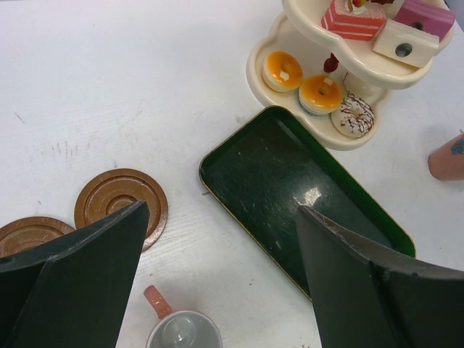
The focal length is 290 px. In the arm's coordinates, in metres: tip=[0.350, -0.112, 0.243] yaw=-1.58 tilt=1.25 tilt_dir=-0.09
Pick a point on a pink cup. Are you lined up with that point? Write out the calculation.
Pink cup: pixel (181, 330)
Spot straight below the gripper: (182, 251)
Offset right in the image: about 0.003 m
Offset up in the image: about -0.086 m
Image right, in the arm's axes = (cos(yaw), sin(yaw)) = (cos(-1.58), sin(-1.58)) = (-0.009, -1.000)
Image up, in the arm's axes = (-sin(yaw), cos(yaw)) = (1.000, -0.009)
Move = offset right * image right + offset up * image up = 0.003 * (-0.009, -1.000) + (-0.086) * (1.000, -0.009) = (-0.086, -0.002) m
New position = tip + move = (0.350, -0.112) + (-0.086, -0.002) = (0.264, -0.114) m
Length of the move = sqrt((-0.086)^2 + (-0.002)^2) = 0.086 m
Lined up (within 0.02 m)? 0.086 >= 0.02, so no
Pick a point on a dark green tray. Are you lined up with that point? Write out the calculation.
Dark green tray: pixel (290, 181)
Spot straight below the gripper: (182, 251)
Offset right in the image: about 0.150 m
Offset up in the image: about 0.106 m
Image right, in the arm's axes = (cos(yaw), sin(yaw)) = (cos(-1.58), sin(-1.58)) = (-0.009, -1.000)
Image up, in the arm's axes = (-sin(yaw), cos(yaw)) = (1.000, -0.009)
Move = offset right * image right + offset up * image up = 0.150 * (-0.009, -1.000) + 0.106 * (1.000, -0.009) = (0.105, -0.151) m
New position = tip + move = (0.350, -0.112) + (0.105, -0.151) = (0.455, -0.263) m
Length of the move = sqrt(0.105^2 + (-0.151)^2) = 0.184 m
Lined up (within 0.02 m)? 0.184 >= 0.02, so no
